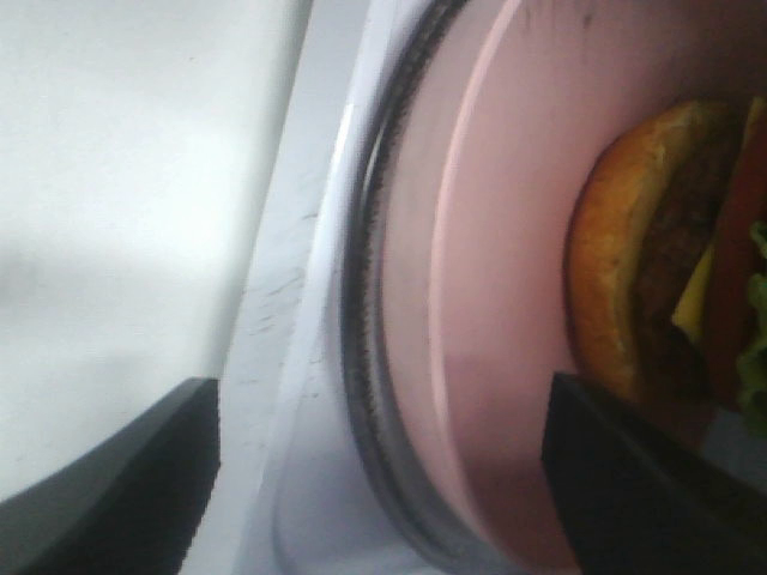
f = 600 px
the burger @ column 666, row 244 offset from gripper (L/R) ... 8.7 cm to the right
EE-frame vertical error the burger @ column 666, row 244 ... 1.3 cm up
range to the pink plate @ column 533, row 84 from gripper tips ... 11.2 cm
